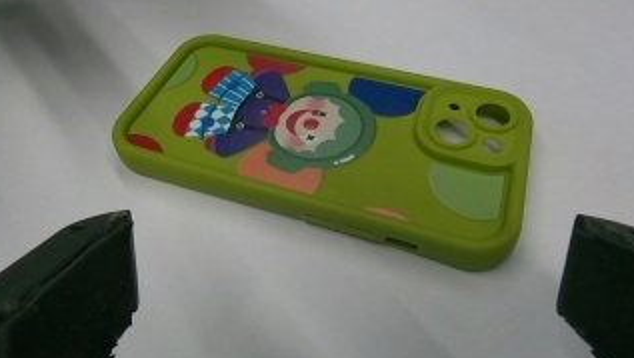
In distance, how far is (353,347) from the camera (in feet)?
0.413

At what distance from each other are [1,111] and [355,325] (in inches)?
7.26

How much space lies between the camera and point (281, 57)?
190mm

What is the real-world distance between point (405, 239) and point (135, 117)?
0.373ft

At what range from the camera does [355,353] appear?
0.125 m

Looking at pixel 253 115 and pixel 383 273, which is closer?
pixel 383 273

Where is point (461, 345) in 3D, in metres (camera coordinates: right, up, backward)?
(0.042, -0.048, -0.125)

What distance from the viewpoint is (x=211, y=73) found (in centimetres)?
18.7

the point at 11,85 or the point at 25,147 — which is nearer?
the point at 25,147

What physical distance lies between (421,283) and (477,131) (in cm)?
6.1

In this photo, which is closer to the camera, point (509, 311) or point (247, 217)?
point (509, 311)

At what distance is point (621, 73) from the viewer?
0.194 m

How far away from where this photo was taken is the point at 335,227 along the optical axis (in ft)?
0.477

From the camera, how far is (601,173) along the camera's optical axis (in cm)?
16.1

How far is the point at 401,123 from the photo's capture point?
16.5 centimetres

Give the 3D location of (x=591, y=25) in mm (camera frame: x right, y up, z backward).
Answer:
(133, 74, -215)

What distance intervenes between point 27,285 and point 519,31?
226 mm

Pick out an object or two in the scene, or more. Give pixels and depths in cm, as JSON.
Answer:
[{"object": "green case", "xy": [331, 141], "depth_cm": 16.1}]
